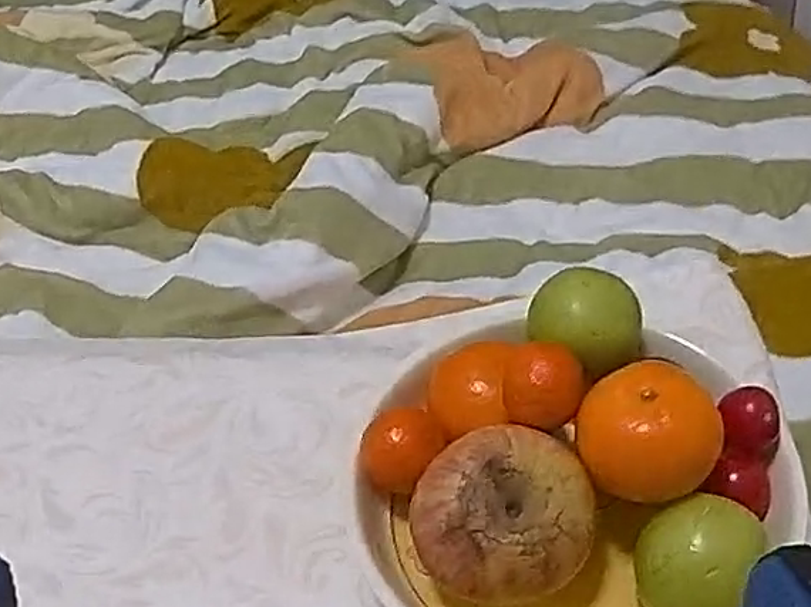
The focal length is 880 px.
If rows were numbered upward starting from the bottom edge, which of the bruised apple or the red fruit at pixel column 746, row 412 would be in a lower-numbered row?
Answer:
the bruised apple
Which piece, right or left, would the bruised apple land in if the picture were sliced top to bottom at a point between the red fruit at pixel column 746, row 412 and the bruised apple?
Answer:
left
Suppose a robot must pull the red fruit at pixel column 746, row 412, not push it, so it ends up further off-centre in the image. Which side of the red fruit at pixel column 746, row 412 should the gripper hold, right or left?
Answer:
right
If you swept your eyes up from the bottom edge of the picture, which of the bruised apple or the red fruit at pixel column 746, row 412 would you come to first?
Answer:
the bruised apple
